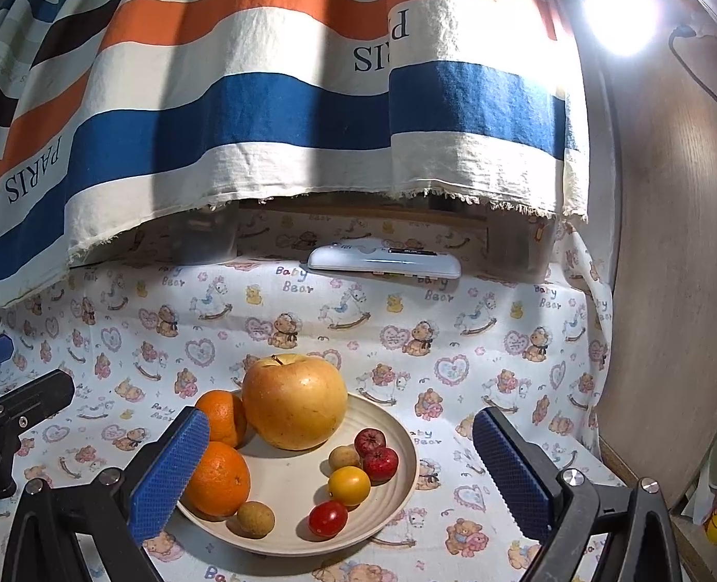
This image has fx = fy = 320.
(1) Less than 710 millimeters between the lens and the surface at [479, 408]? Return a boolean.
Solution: True
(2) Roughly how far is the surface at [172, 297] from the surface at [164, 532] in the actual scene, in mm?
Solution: Approximately 221 millimeters.
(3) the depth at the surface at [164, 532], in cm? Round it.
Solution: Approximately 13 centimeters.
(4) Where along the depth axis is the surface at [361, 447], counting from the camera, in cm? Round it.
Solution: Approximately 23 centimeters.
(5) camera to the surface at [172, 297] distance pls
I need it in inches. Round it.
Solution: Approximately 11 inches.
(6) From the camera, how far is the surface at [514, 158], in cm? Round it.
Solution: Approximately 21 centimeters.
